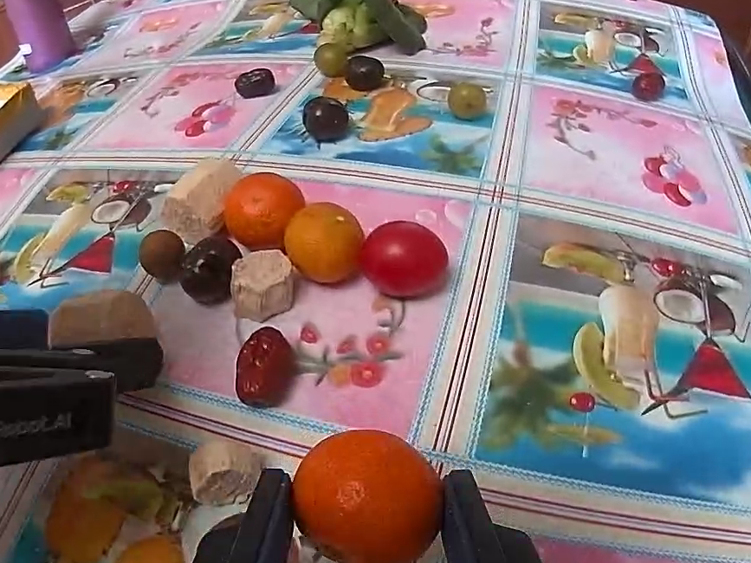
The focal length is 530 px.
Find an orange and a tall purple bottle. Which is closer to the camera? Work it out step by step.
Orange: pixel (365, 496), depth ≈ 10.5 cm
Tall purple bottle: pixel (43, 28), depth ≈ 42.9 cm
Comparison: 10.5 < 42.9
Answer: orange
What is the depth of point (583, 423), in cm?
17.2
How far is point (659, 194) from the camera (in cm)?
24.5
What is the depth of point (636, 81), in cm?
30.6
